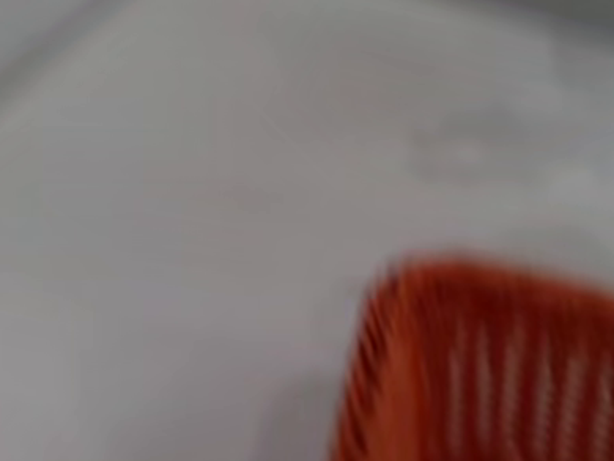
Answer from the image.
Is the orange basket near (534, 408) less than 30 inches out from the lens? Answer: yes
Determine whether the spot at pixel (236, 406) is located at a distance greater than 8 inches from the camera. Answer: yes
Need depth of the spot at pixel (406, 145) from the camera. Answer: about 25.6 inches
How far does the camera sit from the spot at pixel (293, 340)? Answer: about 19.7 inches
